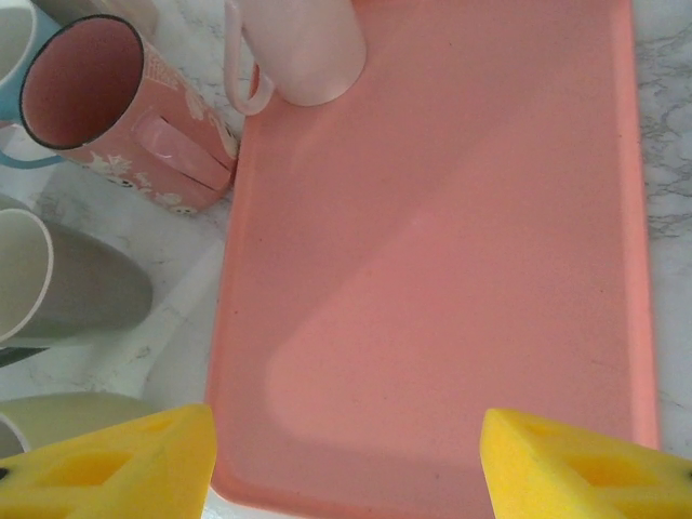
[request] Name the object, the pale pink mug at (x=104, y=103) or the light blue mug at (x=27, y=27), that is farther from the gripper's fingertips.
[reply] light blue mug
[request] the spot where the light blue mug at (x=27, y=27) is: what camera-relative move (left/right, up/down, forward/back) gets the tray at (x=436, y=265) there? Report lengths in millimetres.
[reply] 284 to the left, 168 up, 19 forward
